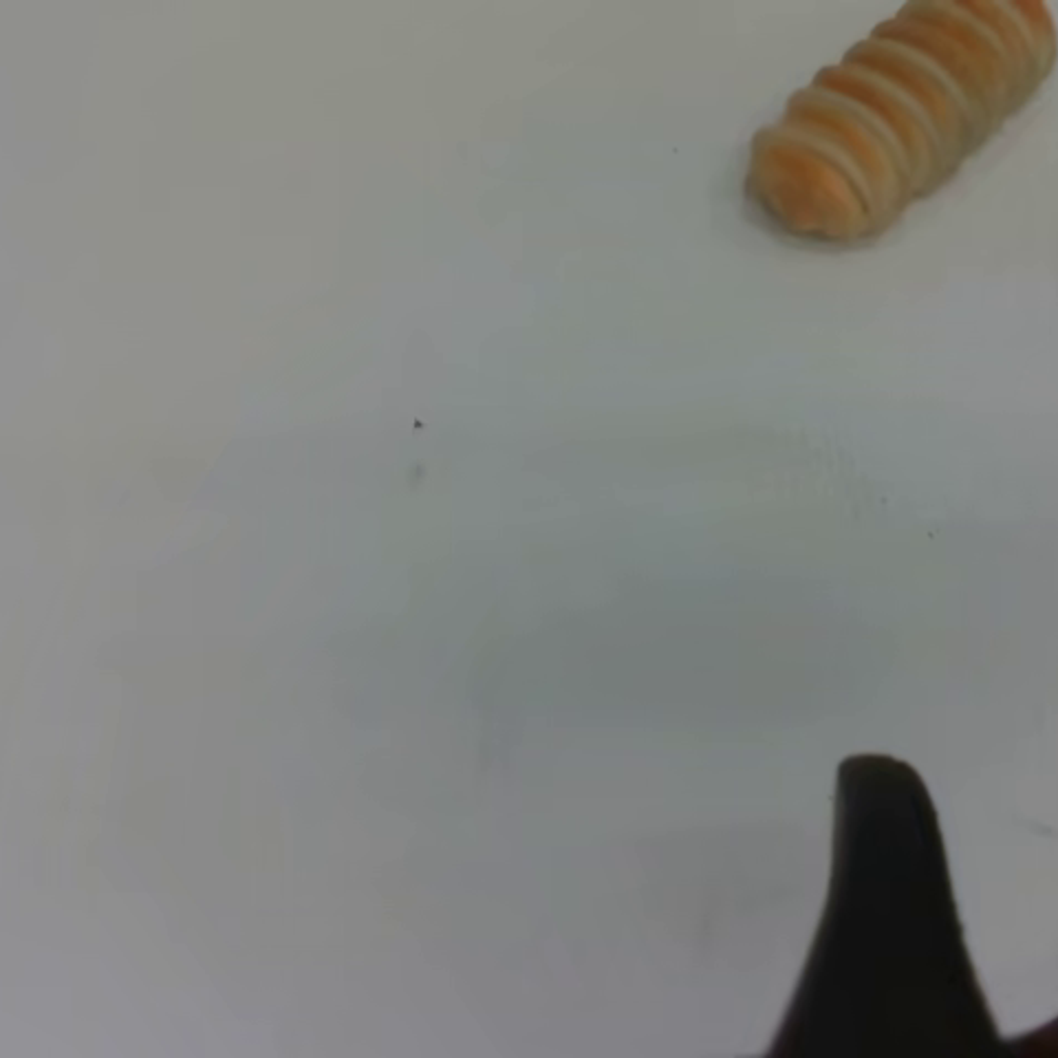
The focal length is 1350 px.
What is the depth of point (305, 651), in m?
0.458
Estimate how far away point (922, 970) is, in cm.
9.1
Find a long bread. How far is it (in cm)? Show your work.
Pixel: (907, 113)
Endpoints: (853, 47), (958, 166)
Apparent size = sqrt((958 - 853)^2 + (166 - 47)^2) = 159 px
Actual size ≈ 6.3 cm
Distance from the camera = focal length * actual size / apparent size = 1350 * 6.3 / 159 = 53.5 cm
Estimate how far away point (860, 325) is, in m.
0.516
